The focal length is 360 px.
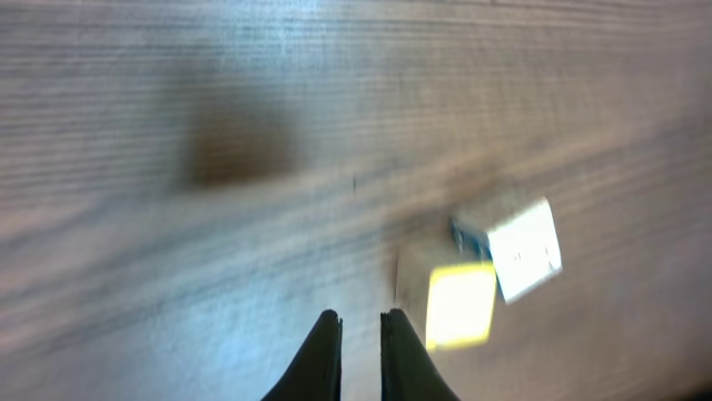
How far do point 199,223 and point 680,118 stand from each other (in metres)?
0.252

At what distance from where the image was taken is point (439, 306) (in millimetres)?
142

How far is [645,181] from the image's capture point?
0.202m

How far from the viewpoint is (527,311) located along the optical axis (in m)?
0.199

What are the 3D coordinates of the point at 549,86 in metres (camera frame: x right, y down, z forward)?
(0.089, -0.053, 0.167)

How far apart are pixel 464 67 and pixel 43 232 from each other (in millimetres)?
168

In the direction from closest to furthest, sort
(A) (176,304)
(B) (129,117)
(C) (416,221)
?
(B) (129,117)
(A) (176,304)
(C) (416,221)

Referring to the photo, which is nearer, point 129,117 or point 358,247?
point 129,117

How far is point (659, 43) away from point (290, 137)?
0.190m

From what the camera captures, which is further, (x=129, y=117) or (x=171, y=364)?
(x=171, y=364)

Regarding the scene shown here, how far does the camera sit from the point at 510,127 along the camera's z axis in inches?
6.54

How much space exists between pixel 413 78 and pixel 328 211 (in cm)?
6.4

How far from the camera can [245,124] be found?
13.2 cm

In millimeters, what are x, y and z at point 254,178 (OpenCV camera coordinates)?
(-39, -9, 138)

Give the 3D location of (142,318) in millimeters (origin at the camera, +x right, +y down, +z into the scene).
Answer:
(-83, 45, 138)

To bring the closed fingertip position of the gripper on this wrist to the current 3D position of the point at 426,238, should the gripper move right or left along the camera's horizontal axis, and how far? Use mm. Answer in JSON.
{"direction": "right", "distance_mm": 33}

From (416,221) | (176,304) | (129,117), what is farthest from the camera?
(416,221)

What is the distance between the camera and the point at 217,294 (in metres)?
0.145

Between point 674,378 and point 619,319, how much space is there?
93 mm

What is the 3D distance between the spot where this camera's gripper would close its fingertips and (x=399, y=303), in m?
0.079

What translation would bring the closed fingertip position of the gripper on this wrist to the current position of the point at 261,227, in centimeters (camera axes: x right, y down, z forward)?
(-3.7, -2.3, 4.8)

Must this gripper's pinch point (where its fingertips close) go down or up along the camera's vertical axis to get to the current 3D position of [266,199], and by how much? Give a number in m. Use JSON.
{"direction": "up", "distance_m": 0.034}

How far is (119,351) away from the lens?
139 millimetres

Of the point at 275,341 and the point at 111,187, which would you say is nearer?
the point at 111,187

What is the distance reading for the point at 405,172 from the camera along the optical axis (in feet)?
0.512

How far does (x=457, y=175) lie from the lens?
0.538ft

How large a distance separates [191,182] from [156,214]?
17 millimetres
